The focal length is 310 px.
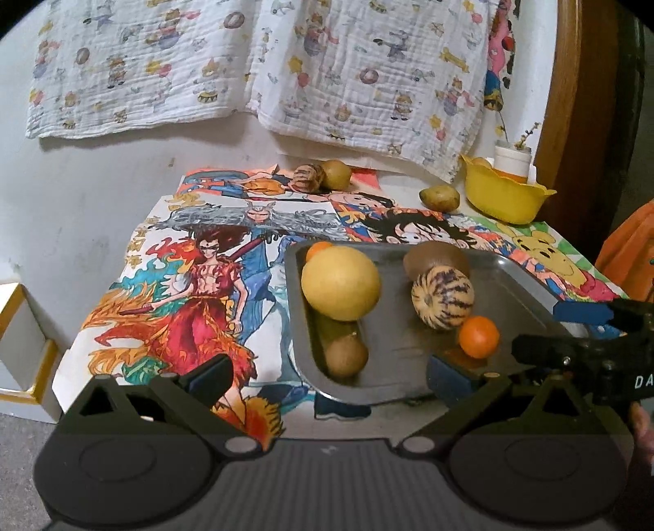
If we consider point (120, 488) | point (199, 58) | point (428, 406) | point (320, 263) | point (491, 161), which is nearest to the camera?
point (120, 488)

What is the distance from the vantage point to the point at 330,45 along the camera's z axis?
16.03 inches

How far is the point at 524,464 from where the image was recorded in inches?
1.74

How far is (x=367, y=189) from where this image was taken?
0.564m

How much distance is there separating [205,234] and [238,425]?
0.697 ft

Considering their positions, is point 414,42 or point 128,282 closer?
point 128,282

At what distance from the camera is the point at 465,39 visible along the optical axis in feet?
1.362

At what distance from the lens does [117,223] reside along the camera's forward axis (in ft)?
1.723

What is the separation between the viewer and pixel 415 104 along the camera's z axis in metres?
0.502

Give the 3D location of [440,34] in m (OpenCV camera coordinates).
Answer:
(0.218, -0.489, 0.414)

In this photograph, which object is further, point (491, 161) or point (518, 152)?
point (491, 161)

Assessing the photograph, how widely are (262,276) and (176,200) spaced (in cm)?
20.0

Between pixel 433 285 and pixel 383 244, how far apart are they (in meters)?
0.126

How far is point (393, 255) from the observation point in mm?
336

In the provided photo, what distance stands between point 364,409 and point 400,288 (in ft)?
0.494

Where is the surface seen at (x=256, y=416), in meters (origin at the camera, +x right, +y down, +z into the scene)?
(-0.042, 0.076, 0.157)

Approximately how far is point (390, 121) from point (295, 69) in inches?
8.40

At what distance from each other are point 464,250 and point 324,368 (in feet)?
0.877

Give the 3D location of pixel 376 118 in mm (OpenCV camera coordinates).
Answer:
(89, -312, 509)

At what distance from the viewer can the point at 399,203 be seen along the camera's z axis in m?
0.528

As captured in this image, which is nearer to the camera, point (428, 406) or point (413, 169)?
point (428, 406)

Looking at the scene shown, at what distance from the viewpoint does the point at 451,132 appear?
540mm

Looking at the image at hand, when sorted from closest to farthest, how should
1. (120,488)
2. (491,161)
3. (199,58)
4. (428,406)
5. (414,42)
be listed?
(120,488), (428,406), (199,58), (414,42), (491,161)
